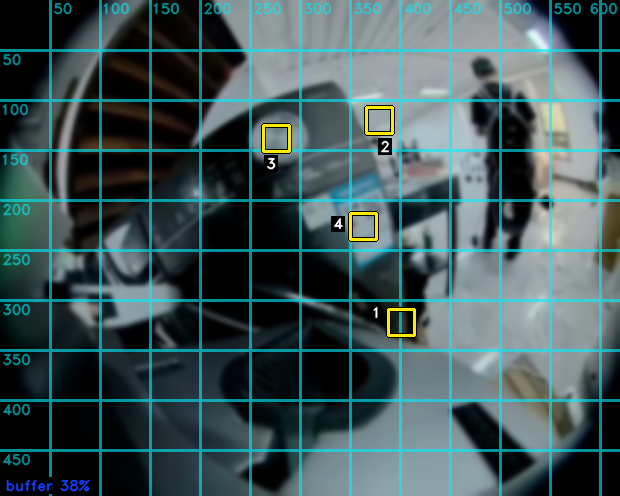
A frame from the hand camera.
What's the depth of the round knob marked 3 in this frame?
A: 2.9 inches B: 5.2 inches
B
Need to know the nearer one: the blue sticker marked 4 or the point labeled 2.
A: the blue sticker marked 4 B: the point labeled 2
A
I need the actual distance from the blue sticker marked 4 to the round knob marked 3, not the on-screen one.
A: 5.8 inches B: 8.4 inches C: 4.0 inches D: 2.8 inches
A
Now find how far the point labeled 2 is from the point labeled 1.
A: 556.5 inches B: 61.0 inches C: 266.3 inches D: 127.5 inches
C
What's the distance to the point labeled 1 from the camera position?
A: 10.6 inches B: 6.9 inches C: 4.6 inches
A
